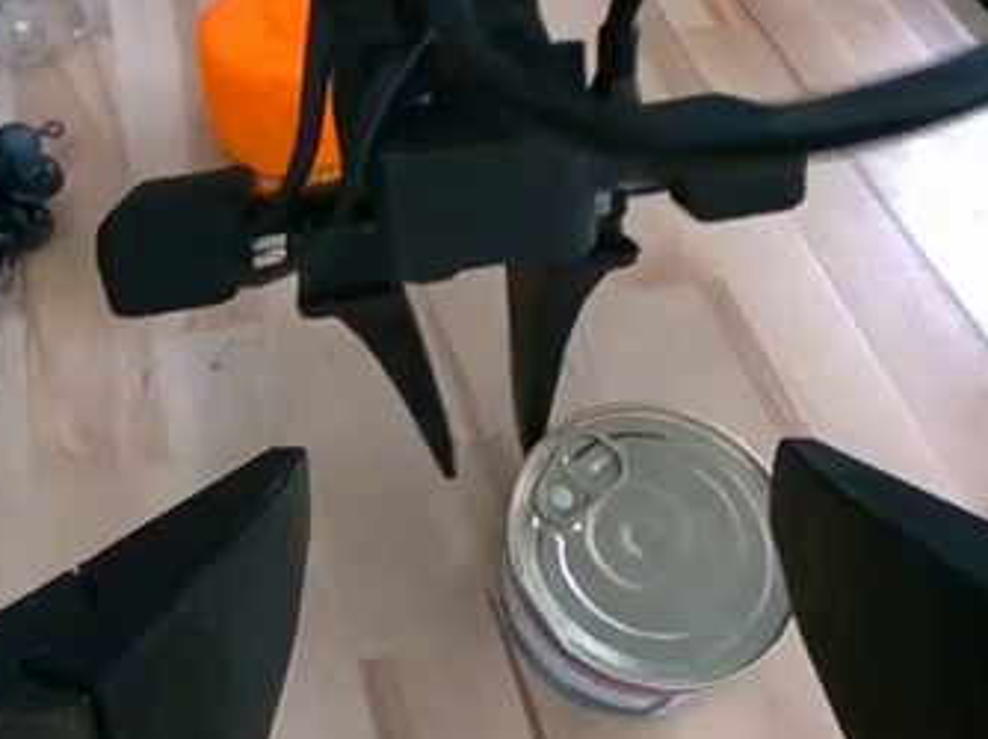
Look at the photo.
how far left right up down to get on the small tin can at pixel 643,604
(Unit: meters) Digits only. Positive means right and down.
Answer:
(+0.034, +0.101)
Checking: how far is the small tin can at pixel 643,604 from my camera right now? (Unit: meters) Digits only.
Answer:
0.253
